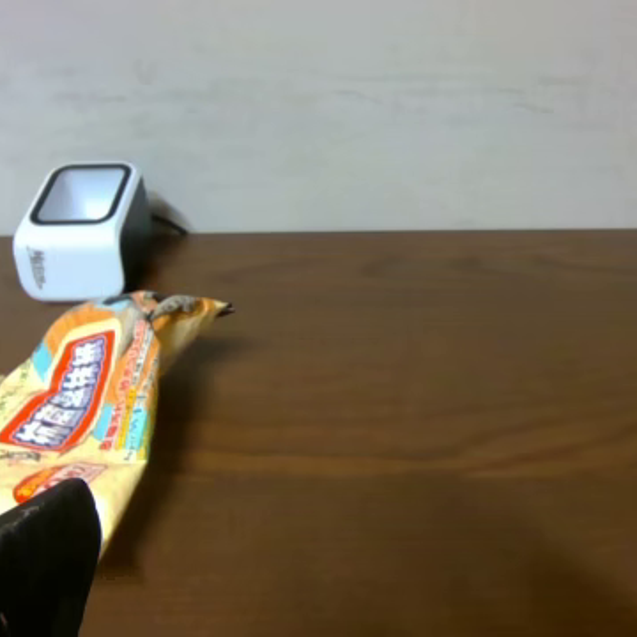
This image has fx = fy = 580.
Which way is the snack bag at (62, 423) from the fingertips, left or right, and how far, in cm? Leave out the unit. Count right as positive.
-17.1

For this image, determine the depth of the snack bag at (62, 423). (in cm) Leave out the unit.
30.7

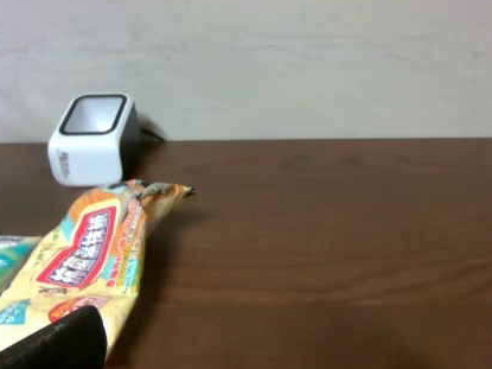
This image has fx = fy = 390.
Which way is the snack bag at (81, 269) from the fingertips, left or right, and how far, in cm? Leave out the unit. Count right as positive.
-17.0

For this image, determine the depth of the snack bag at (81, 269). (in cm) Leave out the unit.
30.5

